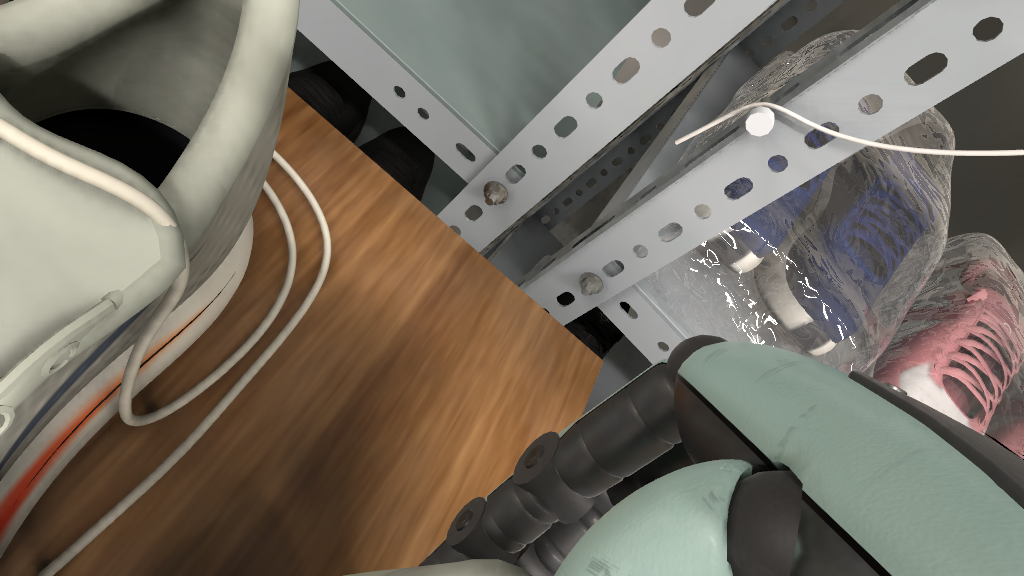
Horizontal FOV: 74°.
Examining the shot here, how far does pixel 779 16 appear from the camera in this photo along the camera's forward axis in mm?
662

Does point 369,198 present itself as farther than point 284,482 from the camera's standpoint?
Yes

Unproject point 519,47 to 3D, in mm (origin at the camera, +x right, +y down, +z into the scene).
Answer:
(5, -167, 472)

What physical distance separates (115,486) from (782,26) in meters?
0.730

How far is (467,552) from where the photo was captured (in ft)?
0.454

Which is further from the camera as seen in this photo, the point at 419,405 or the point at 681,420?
the point at 419,405

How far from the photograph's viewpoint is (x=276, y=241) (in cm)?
29.3

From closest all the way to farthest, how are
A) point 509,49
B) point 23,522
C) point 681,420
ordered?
point 681,420 < point 23,522 < point 509,49

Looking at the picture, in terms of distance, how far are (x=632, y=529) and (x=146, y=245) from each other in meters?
0.117

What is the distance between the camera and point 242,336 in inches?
10.52

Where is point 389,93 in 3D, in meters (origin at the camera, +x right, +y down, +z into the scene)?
(-0.076, -0.120, 0.419)

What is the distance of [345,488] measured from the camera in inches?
10.45

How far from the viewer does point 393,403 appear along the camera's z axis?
29.3 cm

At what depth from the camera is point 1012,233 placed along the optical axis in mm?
762

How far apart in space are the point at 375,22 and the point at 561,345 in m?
0.219

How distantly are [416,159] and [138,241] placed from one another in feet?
2.134

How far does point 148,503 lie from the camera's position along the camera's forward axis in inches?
8.90

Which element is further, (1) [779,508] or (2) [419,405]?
(2) [419,405]

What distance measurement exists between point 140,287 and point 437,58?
0.312 metres

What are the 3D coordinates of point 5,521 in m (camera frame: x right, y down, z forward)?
(-0.136, 0.063, 0.182)

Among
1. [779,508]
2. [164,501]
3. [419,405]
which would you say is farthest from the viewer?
[419,405]

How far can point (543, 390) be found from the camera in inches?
13.51

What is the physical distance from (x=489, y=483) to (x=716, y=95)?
0.452 m
